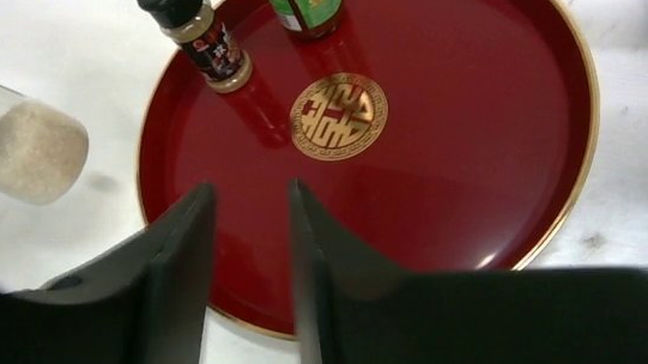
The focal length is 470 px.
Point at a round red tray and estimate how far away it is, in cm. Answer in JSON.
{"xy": [438, 120], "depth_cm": 30.0}
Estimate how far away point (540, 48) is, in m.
0.296
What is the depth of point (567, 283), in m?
0.033
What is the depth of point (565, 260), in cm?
23.9
